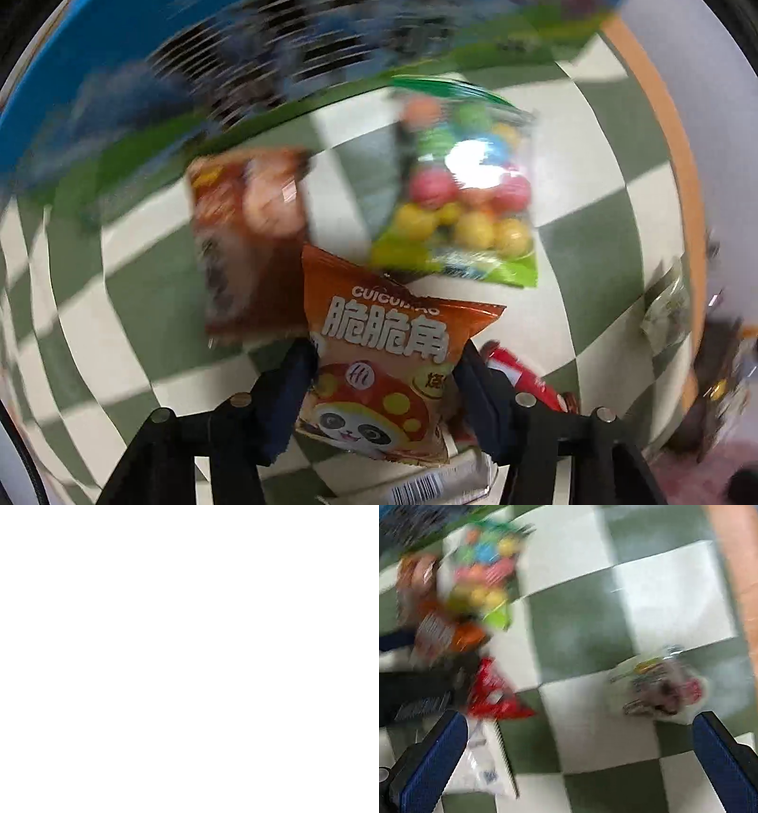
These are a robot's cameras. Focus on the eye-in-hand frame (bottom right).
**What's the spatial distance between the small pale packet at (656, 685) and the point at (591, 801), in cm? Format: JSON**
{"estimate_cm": 11.1}

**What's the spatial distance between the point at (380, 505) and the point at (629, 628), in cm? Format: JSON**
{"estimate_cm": 24.5}

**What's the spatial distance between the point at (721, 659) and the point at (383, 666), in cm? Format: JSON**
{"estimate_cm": 35.0}

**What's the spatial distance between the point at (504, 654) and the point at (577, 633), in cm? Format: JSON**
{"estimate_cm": 6.7}

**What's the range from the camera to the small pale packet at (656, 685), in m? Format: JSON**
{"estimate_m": 0.204}

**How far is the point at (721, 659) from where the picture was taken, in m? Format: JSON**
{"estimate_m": 0.191}

